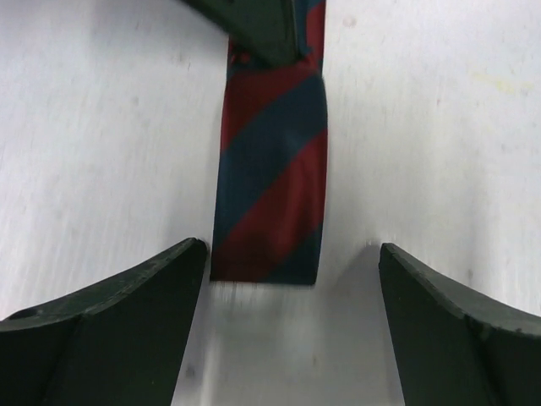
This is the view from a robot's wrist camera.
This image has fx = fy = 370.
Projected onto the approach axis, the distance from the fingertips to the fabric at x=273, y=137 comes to 2.4 centimetres.
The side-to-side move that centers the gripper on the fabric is 0.6 centimetres left.
